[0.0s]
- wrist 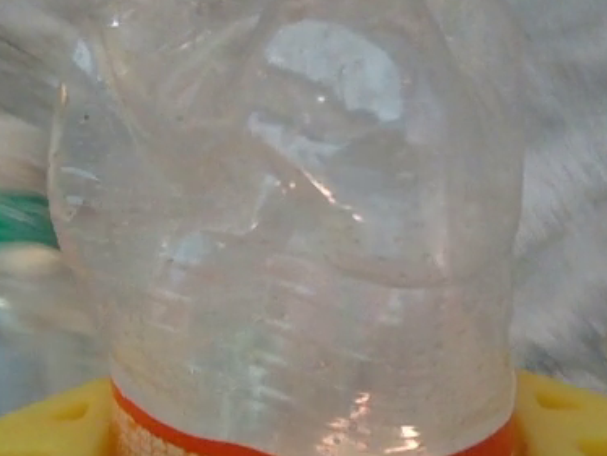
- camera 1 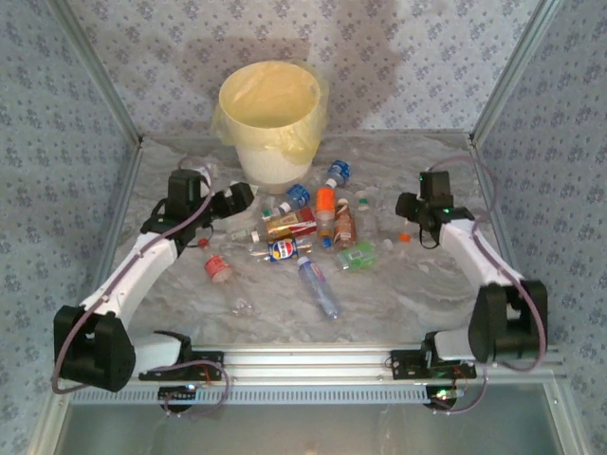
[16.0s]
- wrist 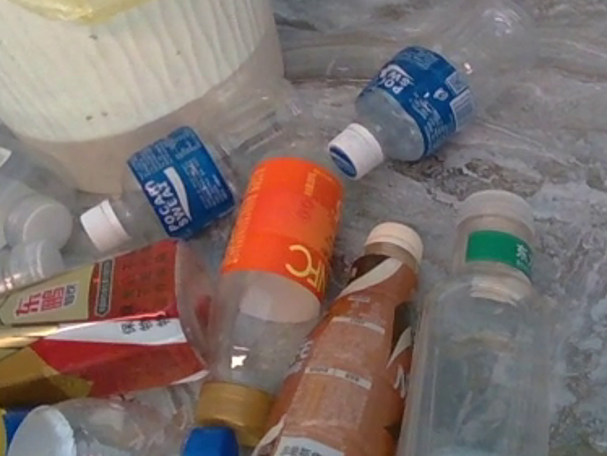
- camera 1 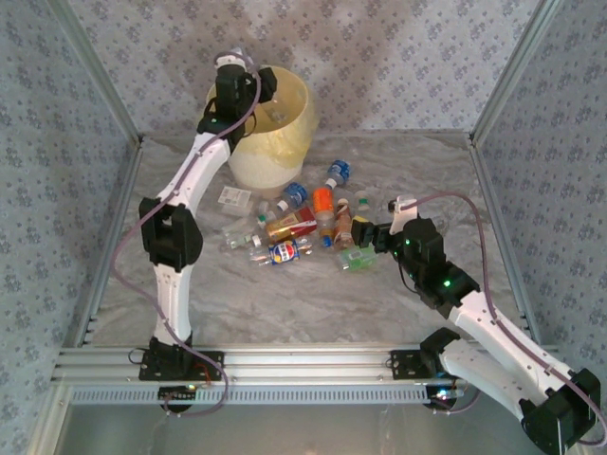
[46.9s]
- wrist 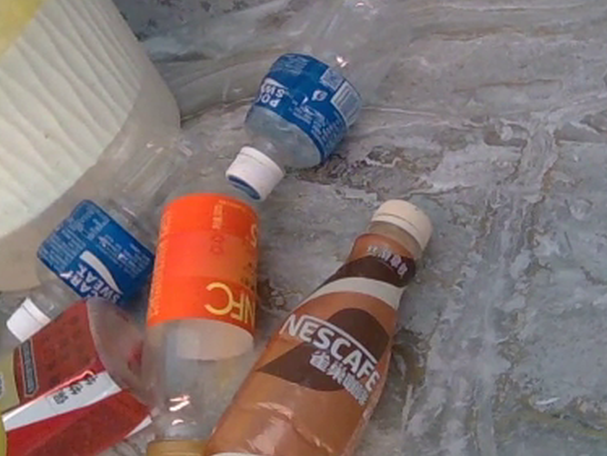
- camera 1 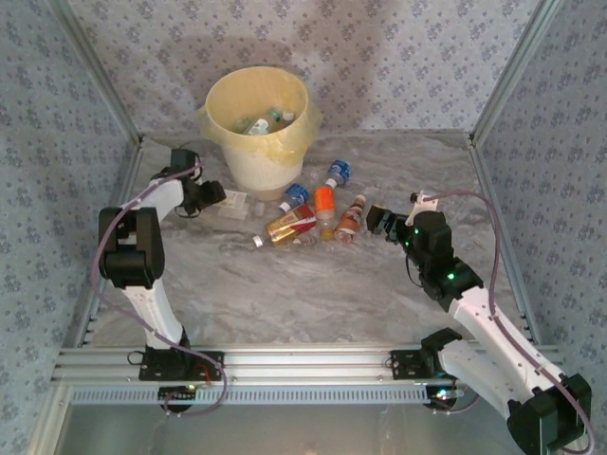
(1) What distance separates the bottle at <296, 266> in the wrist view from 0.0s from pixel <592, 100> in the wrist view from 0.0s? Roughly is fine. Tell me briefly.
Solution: Best guess: 18 centimeters.
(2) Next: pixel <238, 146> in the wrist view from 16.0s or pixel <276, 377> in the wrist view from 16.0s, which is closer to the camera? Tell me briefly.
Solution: pixel <276, 377> in the wrist view from 16.0s
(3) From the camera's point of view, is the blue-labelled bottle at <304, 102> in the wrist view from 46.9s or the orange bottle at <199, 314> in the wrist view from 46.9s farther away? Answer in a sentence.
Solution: The blue-labelled bottle is more distant.
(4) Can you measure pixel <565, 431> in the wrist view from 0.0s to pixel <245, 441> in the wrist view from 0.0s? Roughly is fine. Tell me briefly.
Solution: About 4 centimeters.
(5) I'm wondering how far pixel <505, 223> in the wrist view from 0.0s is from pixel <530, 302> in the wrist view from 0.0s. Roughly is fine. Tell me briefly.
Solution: approx 3 centimeters
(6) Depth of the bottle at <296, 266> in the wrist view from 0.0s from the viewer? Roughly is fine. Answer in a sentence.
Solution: I'd say 8 centimeters.
